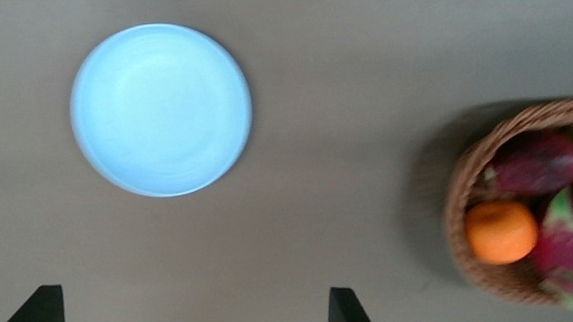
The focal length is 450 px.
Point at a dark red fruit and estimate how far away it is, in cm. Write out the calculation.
Location: (536, 163)
Endpoints: (525, 133), (535, 196)
Size in the image = sqrt((535 - 525)**2 + (196 - 133)**2) = 64 px
Physical size ~ 7.0 cm
Distance from the camera = focal length * physical size / size in the image = 450 * 7.0 / 64 = 49.2 cm
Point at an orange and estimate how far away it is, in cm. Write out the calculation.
Location: (500, 231)
Endpoints: (467, 239), (537, 225)
Size in the image = sqrt((537 - 467)**2 + (239 - 225)**2) = 71 px
Physical size ~ 7.7 cm
Distance from the camera = focal length * physical size / size in the image = 450 * 7.7 / 71 = 48.8 cm
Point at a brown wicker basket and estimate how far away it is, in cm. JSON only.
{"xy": [463, 207], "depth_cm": 49.7}
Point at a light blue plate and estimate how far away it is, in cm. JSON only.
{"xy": [159, 109], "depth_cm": 52.9}
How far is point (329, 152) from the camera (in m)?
0.55
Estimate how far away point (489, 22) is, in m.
0.51
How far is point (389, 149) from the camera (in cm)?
54.8
